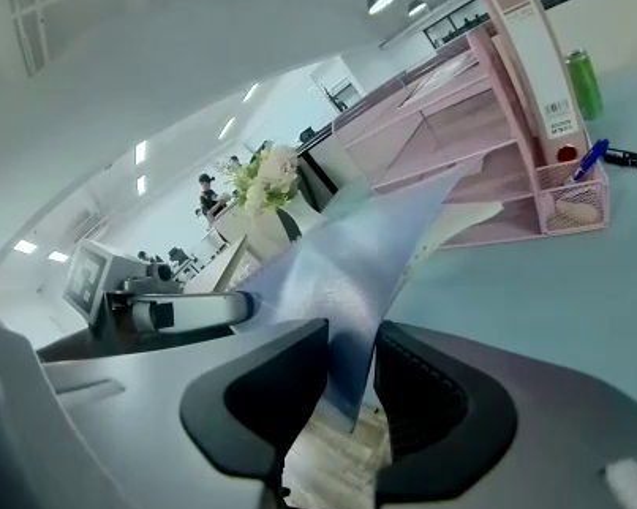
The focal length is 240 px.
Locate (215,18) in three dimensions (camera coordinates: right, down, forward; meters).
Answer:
(-1.449, -2.843, 2.012)

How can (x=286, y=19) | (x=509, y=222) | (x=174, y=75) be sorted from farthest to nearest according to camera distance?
(x=286, y=19), (x=174, y=75), (x=509, y=222)

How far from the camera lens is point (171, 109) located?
6.867 ft

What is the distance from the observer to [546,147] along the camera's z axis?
20.5 centimetres

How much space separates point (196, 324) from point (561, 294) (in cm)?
36.6

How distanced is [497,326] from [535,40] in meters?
0.336

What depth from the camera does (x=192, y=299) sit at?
0.183 metres

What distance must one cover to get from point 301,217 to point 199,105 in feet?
8.882

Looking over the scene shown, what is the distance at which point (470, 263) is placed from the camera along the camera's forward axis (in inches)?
12.75

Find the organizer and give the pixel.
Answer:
[479, 135]

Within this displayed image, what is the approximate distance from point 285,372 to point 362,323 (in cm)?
4.3

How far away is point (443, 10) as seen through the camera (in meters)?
3.543

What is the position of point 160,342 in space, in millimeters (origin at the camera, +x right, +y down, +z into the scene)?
(-133, 78, 188)

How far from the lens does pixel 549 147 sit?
201 mm

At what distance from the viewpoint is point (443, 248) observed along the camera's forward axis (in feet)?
1.266

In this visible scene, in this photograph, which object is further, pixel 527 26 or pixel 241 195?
pixel 241 195

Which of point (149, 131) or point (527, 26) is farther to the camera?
point (149, 131)

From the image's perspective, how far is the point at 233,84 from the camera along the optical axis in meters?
2.463
